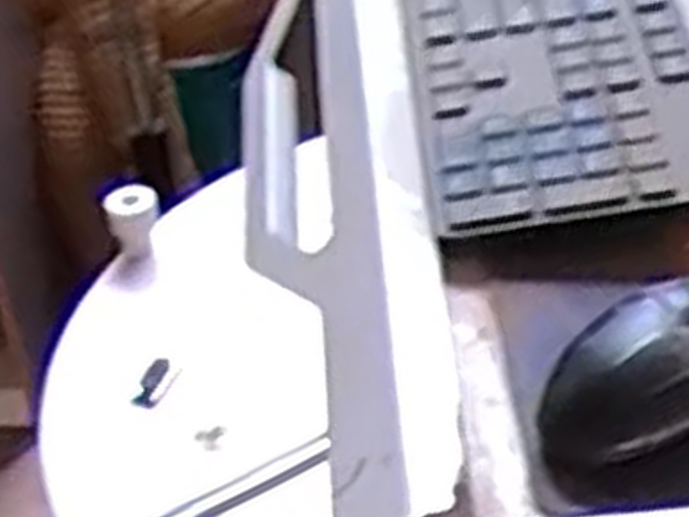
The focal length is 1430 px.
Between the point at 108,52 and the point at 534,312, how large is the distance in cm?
143.0

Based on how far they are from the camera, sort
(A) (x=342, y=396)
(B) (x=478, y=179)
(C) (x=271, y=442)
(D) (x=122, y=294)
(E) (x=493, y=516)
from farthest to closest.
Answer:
(D) (x=122, y=294)
(C) (x=271, y=442)
(B) (x=478, y=179)
(A) (x=342, y=396)
(E) (x=493, y=516)

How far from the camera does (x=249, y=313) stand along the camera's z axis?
1.034 m

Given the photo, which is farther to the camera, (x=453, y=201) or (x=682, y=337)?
(x=453, y=201)

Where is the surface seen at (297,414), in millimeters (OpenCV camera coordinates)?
(-31, 105, 966)

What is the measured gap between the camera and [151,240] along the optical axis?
3.831 feet

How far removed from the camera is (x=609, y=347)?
48.4 cm

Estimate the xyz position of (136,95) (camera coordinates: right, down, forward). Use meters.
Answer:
(-0.275, -0.216, 1.935)

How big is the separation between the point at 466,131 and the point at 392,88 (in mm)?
53

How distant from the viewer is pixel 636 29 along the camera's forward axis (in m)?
0.647

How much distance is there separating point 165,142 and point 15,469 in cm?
48.7

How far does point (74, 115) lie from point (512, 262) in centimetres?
150.9

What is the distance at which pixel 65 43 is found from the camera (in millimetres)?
1867

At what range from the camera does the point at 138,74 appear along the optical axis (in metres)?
1.894

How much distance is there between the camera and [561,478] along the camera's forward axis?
1.573 ft

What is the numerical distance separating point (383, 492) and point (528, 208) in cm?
13.9

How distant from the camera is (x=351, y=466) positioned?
0.505 m

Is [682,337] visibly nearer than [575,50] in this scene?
Yes

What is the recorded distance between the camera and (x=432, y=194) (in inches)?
23.04

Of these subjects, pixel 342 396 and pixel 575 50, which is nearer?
pixel 342 396

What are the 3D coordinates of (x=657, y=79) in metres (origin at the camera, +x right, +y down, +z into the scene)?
(0.136, -0.078, 0.618)

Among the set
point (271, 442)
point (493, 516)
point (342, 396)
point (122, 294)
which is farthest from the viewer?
point (122, 294)

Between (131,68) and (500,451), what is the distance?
4.836ft
